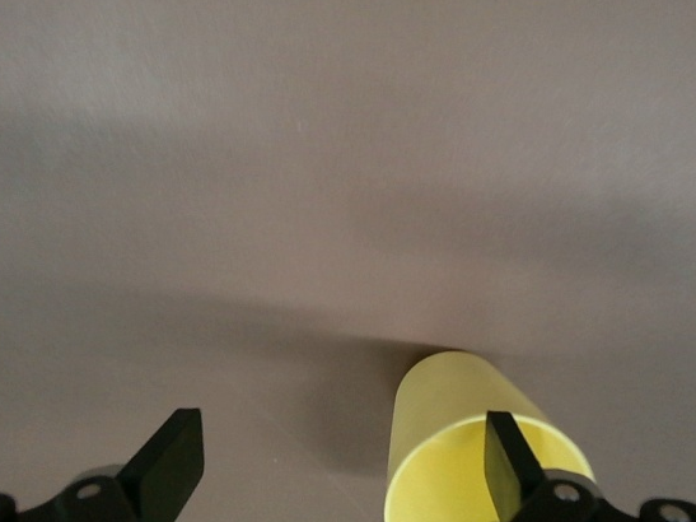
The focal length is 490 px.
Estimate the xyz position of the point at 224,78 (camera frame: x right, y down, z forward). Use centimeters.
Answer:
(-5.4, -8.1, 21.9)

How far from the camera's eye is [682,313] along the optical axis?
23.4 centimetres

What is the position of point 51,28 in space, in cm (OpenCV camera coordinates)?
(-12.8, -10.0, 21.7)

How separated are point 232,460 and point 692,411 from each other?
0.240 m

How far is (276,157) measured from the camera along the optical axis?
225 mm

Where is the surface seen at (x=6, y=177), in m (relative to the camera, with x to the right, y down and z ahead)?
(-0.156, -0.038, 0.232)

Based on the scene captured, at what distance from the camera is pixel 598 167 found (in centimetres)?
22.0

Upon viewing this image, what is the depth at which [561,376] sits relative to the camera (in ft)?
0.797

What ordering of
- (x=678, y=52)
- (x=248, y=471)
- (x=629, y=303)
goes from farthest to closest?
(x=248, y=471)
(x=629, y=303)
(x=678, y=52)

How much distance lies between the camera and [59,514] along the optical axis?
0.101m

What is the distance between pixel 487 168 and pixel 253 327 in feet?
0.441

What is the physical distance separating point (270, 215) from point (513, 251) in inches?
4.55

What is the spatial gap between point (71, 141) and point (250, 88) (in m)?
0.085

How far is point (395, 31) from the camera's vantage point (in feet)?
0.694

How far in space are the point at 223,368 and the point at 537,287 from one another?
15.9 cm

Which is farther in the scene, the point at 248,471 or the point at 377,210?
the point at 248,471

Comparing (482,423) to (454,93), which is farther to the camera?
(482,423)

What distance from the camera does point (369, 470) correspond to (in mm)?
258

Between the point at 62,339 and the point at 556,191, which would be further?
the point at 62,339

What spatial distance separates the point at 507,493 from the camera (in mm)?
123

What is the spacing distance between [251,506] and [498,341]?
15.6 cm

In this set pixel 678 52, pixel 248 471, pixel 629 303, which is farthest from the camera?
pixel 248 471

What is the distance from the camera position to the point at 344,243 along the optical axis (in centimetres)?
23.3
